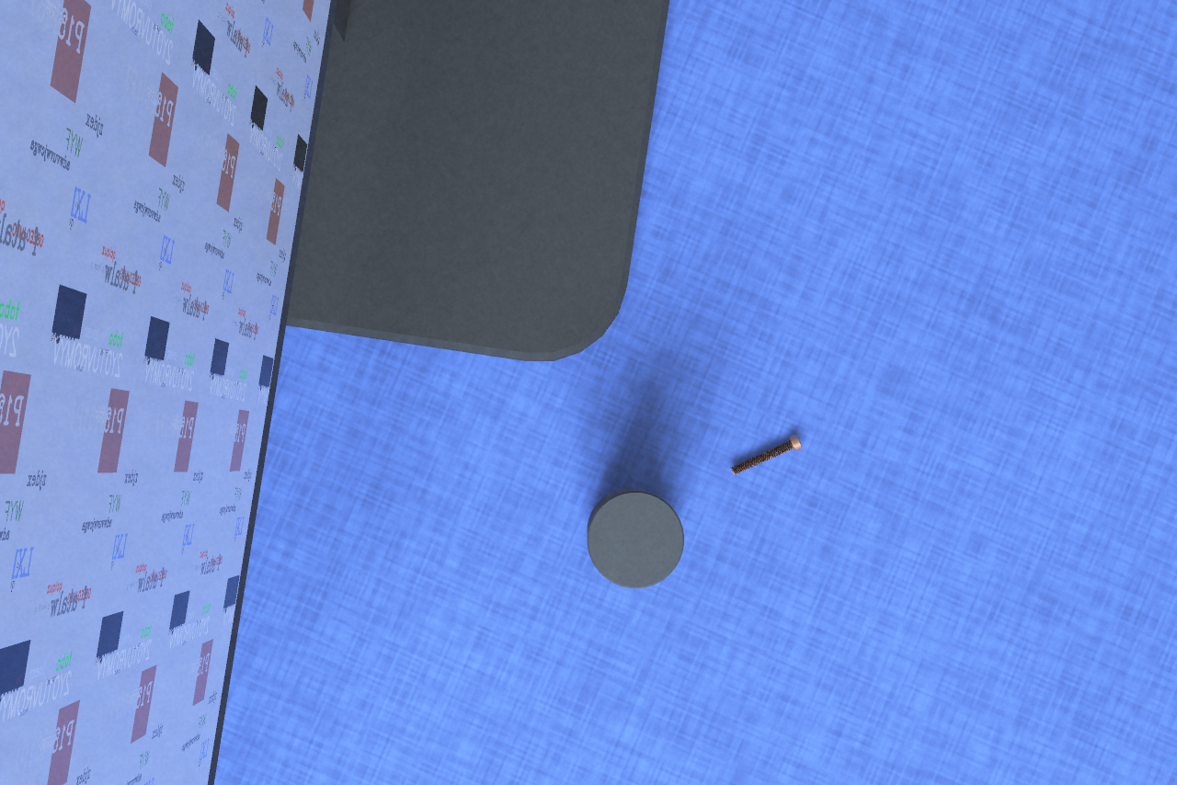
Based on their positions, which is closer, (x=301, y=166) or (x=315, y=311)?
(x=301, y=166)

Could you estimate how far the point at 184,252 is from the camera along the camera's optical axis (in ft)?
1.03

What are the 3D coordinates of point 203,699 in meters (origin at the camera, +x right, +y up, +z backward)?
(-0.086, -0.068, -0.390)

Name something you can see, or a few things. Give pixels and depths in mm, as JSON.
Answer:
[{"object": "cylinder", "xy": [634, 538], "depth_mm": 444}]

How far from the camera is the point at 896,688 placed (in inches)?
19.85

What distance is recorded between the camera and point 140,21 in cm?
26.5

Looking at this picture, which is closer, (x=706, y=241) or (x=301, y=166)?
(x=301, y=166)

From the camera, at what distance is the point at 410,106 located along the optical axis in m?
0.50

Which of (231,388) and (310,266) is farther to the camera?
(310,266)

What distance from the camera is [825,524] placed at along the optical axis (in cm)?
50.6

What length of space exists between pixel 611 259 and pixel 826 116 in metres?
0.08

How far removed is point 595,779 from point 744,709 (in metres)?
0.05

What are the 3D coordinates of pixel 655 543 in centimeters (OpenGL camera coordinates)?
(1.7, -3.8, -44.4)

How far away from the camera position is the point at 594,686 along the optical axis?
0.50m

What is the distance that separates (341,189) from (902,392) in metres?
0.17

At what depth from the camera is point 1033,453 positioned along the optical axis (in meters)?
0.51

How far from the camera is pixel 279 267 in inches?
15.85

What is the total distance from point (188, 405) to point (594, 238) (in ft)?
0.62
